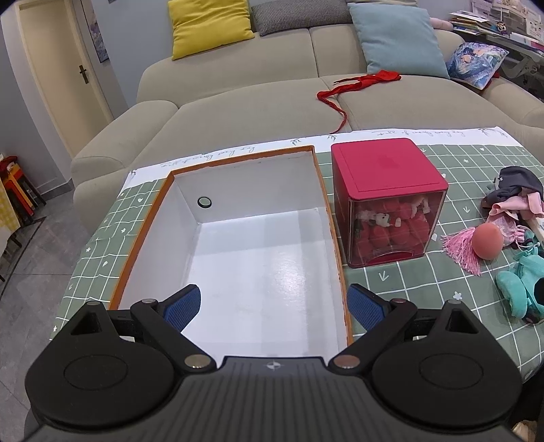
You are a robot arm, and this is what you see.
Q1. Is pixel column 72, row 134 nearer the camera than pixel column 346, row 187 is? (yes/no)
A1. no

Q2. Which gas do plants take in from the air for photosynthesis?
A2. Carbon dioxide

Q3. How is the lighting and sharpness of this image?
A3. The scene is evenly lit and mostly sharp.

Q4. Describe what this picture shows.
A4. A black two-jawed gripper is held over a table with a patterned green cloth, where a large empty white bin with a brown rim sits beside a red-topped box and some soft items, with a sofa behind.

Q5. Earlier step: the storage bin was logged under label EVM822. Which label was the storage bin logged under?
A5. EVM822

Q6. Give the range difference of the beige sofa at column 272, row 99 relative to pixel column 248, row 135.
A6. ~0.180 metres

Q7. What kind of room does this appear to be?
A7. A living room

